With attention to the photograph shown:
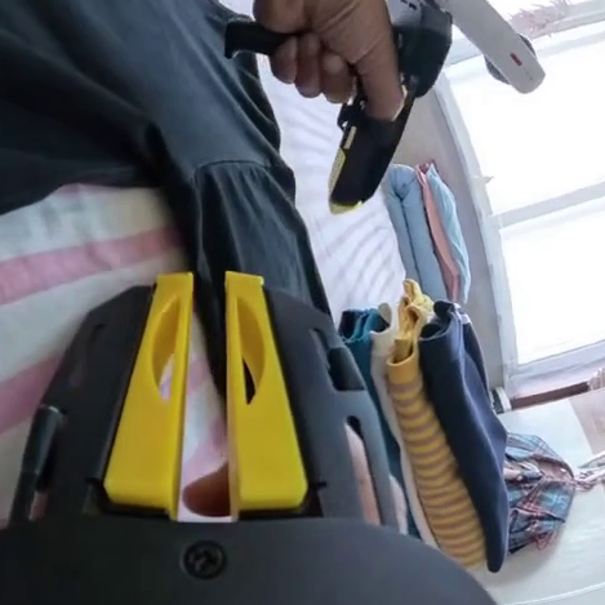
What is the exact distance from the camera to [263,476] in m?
0.06

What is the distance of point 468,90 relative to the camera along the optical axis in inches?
61.97

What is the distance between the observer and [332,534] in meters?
0.05

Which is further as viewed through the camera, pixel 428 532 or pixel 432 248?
pixel 432 248

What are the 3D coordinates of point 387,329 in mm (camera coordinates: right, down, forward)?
(81, 25, 345)

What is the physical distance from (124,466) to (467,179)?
5.693 ft

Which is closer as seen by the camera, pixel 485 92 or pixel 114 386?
pixel 114 386

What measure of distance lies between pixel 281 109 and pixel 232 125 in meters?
0.22

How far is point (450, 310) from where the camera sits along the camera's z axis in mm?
367

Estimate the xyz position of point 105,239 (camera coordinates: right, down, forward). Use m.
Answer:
(-0.075, -0.024, 0.123)

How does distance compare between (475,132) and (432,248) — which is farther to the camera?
(475,132)

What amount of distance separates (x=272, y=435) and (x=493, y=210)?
1.93 meters

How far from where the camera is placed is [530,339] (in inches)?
69.13

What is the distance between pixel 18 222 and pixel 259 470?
4.03 inches

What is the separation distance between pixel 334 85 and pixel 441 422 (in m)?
0.29

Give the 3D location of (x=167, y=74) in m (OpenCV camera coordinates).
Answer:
(-0.077, -0.141, 0.183)

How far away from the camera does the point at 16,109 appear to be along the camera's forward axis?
8.7 centimetres

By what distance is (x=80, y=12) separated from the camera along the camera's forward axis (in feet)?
0.39

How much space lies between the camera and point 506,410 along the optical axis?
1.59m

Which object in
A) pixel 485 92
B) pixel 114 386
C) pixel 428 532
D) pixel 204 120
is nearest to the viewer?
pixel 114 386

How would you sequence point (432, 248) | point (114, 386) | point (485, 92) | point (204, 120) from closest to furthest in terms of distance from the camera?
point (114, 386), point (204, 120), point (432, 248), point (485, 92)

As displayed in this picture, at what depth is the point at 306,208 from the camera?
15.75 inches
